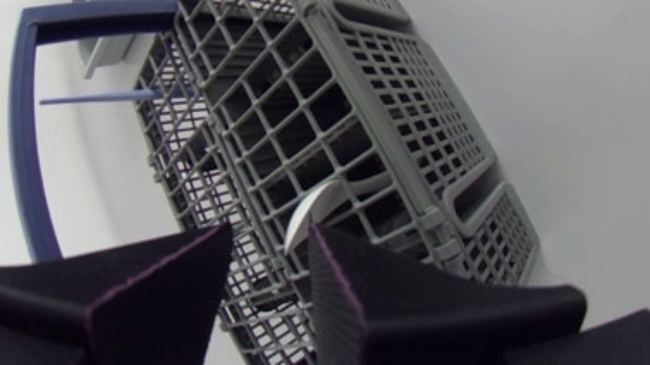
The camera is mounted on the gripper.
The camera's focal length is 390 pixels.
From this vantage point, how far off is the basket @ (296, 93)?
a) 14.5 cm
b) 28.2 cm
a
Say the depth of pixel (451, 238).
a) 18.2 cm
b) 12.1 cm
b
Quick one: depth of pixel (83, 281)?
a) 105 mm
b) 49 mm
b
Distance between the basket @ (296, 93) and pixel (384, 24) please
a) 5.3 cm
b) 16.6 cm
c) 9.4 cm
c
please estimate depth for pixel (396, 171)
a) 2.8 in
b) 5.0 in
b
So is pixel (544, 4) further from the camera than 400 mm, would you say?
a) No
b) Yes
a
